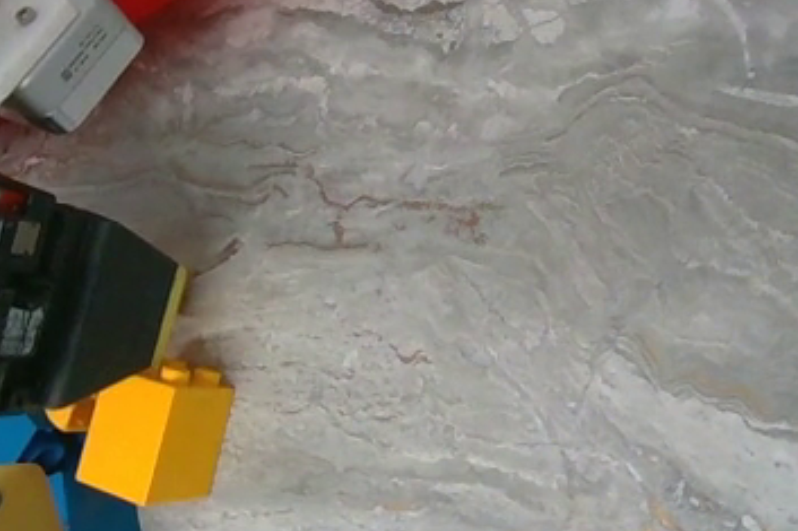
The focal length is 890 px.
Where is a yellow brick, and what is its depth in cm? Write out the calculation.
Location: (154, 432)
Edges: (138, 502), (174, 361)
Span in pixels = √((174 - 138)² + (502 - 361)²) = 146 px
True span ≈ 4.5 cm
Depth = focal length · true span / span in pixels = 890 · 4.5 / 146 = 27.4 cm
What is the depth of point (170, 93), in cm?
35.9
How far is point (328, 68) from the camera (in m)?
0.331
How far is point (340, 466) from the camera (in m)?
0.291
